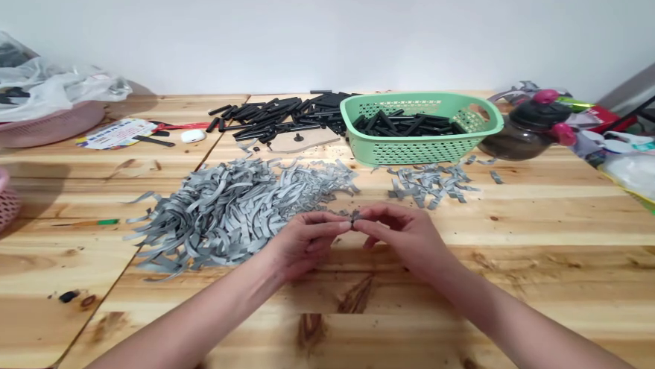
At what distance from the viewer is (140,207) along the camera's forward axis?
428 mm

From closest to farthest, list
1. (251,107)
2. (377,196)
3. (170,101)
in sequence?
1. (377,196)
2. (251,107)
3. (170,101)

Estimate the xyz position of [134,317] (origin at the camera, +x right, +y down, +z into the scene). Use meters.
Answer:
(-0.229, 0.203, 0.323)

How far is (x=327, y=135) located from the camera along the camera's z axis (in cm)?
52.9

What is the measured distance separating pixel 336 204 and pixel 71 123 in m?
0.689

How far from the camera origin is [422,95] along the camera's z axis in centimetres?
47.5

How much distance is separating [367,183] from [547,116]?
1.430 ft

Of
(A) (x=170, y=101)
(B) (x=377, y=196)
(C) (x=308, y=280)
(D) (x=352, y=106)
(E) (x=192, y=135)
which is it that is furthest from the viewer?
(A) (x=170, y=101)

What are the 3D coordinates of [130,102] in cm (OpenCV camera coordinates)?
(-64.8, -35.6, 71.4)

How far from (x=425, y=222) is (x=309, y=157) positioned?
294mm

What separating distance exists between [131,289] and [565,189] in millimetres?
709

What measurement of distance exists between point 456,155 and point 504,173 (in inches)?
4.19

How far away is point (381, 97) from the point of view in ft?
1.560

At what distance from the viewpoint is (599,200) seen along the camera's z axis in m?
0.410

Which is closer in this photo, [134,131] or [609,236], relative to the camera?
[609,236]

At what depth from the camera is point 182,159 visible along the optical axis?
0.504 m

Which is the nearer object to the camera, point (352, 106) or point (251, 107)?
point (352, 106)

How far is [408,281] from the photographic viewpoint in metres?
0.334

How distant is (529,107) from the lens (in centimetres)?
37.4

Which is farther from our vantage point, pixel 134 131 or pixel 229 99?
pixel 229 99

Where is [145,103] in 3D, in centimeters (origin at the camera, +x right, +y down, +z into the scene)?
(-58.8, -34.6, 70.3)

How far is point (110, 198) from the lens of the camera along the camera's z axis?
0.444 meters

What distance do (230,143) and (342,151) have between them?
26.2 centimetres
